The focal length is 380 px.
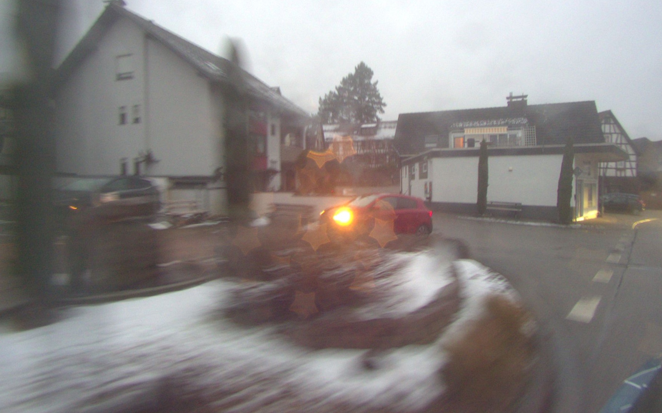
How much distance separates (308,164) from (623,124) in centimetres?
4205

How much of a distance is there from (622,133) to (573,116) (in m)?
14.6

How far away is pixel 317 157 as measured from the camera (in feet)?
59.3

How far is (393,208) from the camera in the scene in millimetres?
11595

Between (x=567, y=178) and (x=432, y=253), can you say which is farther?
(x=567, y=178)

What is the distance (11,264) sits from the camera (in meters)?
3.60

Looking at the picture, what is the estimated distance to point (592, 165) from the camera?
26883 millimetres

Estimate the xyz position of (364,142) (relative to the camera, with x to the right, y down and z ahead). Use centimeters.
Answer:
(545, -1002, 6064)

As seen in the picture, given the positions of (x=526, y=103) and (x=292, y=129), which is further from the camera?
(x=526, y=103)

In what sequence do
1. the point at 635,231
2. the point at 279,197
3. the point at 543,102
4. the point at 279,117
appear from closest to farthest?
the point at 279,197, the point at 635,231, the point at 279,117, the point at 543,102

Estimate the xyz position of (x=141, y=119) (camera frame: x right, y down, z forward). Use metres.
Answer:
(-10.38, -4.58, 20.60)

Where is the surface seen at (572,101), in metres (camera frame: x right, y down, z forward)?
(22.07, -9.22, 34.13)

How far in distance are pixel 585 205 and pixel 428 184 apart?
33.2 ft

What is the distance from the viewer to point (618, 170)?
42204 millimetres

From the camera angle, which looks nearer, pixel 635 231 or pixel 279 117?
pixel 635 231

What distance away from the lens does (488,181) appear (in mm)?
21531

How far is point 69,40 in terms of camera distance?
6.57 feet

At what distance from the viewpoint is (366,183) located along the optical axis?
5329 cm

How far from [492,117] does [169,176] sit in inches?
1181

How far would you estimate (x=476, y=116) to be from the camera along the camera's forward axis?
121 feet

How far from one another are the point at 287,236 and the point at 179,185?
37.4ft

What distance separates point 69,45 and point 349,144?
6868cm

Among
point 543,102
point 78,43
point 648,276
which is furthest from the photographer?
point 543,102
